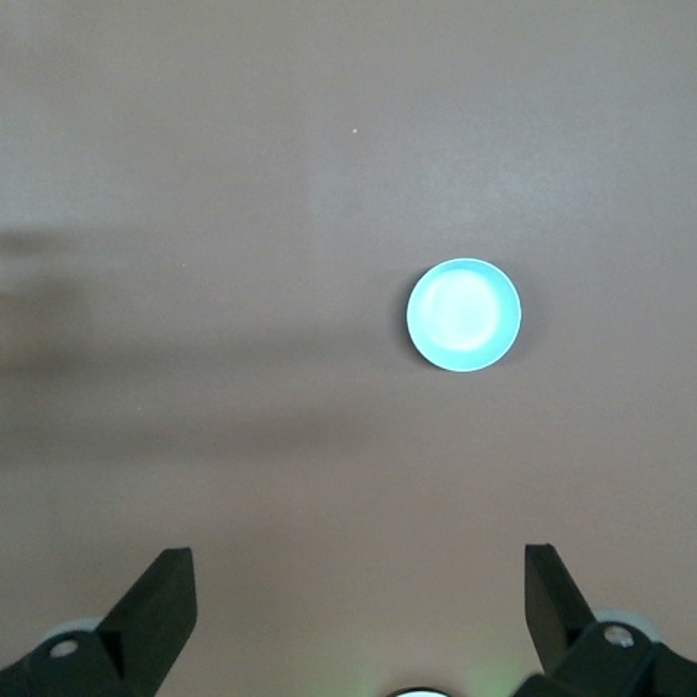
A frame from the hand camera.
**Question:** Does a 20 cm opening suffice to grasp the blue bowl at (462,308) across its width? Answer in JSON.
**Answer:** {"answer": true}

